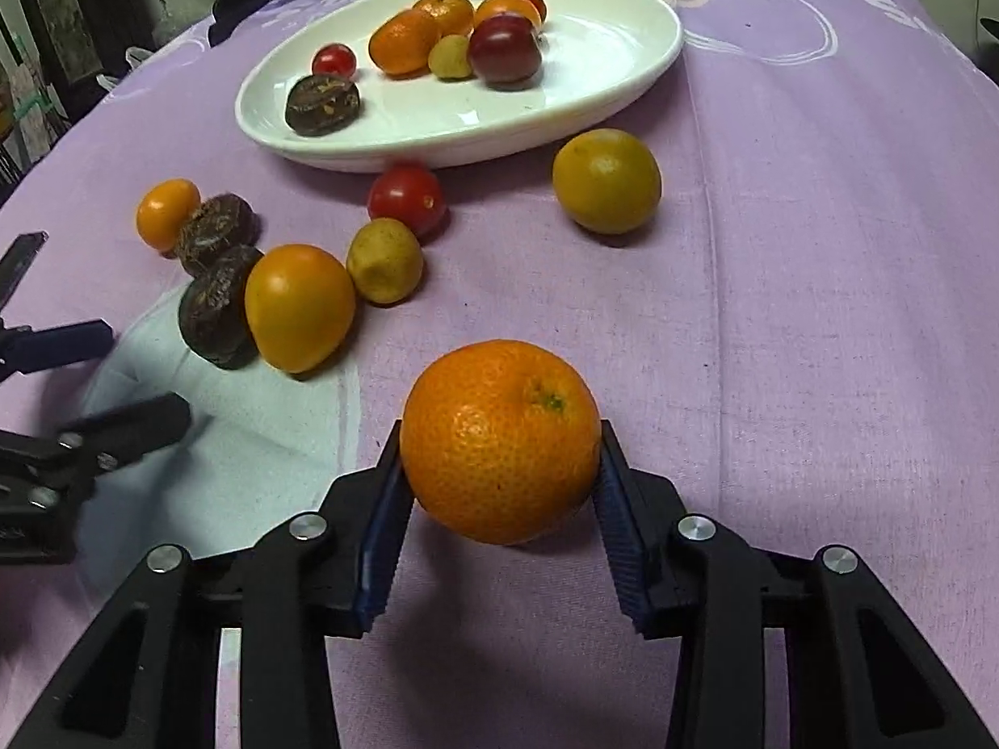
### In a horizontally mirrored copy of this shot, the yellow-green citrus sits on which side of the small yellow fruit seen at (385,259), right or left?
left

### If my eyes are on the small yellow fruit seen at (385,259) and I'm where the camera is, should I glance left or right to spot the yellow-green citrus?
right

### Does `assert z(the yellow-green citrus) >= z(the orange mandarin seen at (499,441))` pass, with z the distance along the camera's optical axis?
yes

